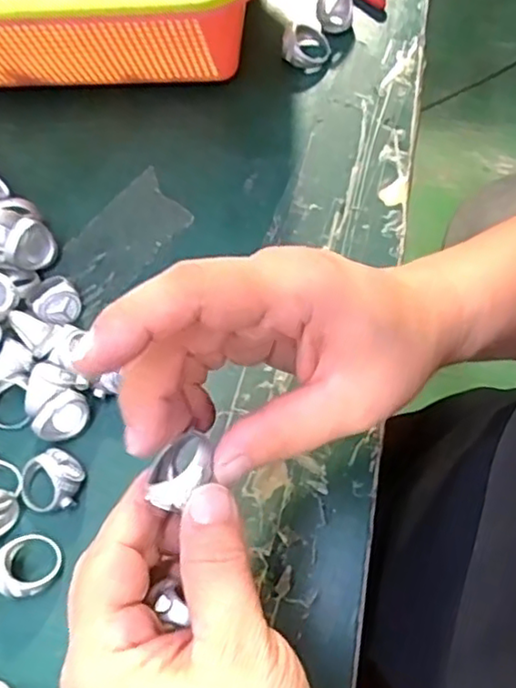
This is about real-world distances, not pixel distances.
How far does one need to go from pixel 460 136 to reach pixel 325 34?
0.971 metres

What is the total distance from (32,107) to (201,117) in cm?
9.9

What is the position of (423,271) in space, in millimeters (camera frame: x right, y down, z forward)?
(66, -28, 251)

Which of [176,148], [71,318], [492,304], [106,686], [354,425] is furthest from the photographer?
[176,148]

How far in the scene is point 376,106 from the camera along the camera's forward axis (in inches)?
14.91

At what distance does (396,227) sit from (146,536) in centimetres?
20.8

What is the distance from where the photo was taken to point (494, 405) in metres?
0.322

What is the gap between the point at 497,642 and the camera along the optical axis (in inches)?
6.92

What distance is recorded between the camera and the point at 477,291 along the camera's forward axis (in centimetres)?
25.3

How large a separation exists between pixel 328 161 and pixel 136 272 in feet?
0.399

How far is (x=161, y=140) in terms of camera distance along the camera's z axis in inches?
15.32

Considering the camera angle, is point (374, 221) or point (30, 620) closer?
point (30, 620)

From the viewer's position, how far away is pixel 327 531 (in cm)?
28.3

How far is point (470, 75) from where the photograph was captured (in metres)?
1.362

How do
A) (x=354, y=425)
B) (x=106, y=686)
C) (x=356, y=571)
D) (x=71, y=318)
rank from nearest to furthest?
(x=106, y=686)
(x=354, y=425)
(x=356, y=571)
(x=71, y=318)

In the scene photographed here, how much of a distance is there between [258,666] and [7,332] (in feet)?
0.699

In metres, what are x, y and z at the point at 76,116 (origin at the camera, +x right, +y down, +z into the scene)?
(-0.101, -0.130, 0.405)

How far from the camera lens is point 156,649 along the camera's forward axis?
0.195 meters

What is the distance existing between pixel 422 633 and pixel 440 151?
116.2 cm

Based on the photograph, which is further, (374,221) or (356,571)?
(374,221)

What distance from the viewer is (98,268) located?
0.359 m

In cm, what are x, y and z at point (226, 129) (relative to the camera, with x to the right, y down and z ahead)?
(-1.5, -12.1, 38.7)

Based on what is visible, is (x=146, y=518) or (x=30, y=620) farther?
(x=30, y=620)
